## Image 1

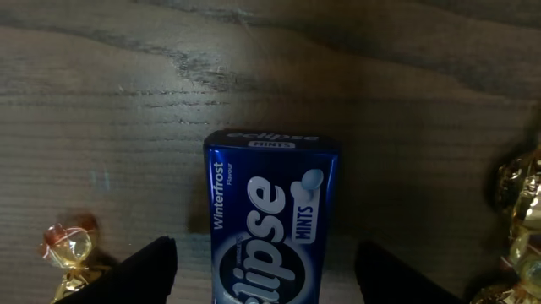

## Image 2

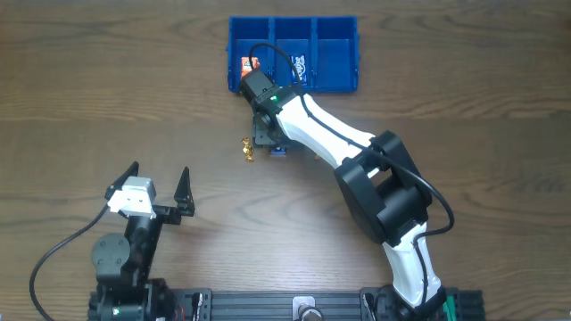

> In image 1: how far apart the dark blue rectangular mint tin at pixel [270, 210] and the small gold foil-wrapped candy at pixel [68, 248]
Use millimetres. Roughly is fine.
82 mm
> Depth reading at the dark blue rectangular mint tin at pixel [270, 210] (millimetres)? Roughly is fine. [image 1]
76 mm
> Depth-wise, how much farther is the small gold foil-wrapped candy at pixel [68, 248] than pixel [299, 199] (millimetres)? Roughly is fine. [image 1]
28 mm
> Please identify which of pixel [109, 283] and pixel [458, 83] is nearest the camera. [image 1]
pixel [109, 283]
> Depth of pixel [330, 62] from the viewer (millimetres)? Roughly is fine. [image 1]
90 mm
